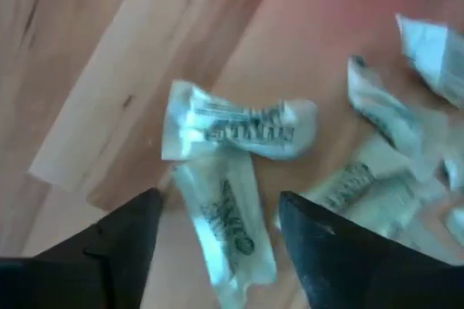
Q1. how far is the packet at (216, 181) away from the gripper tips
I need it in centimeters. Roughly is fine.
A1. About 1cm from the packet at (216, 181).

